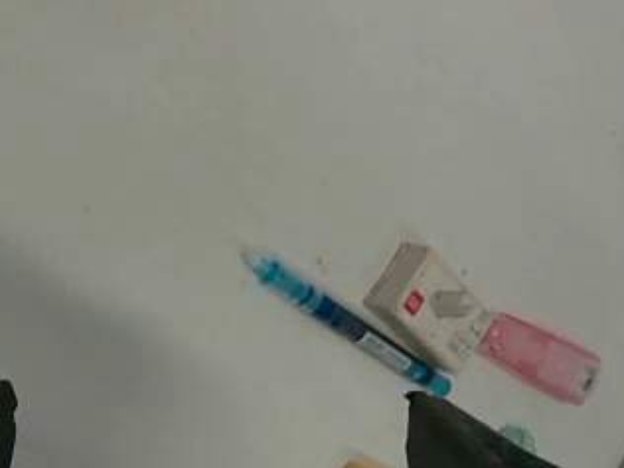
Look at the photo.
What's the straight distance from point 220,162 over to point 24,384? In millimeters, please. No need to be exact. Approximately 97 millimetres
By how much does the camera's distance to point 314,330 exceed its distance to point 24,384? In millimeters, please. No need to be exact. Approximately 65 millimetres
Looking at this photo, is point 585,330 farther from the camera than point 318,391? Yes
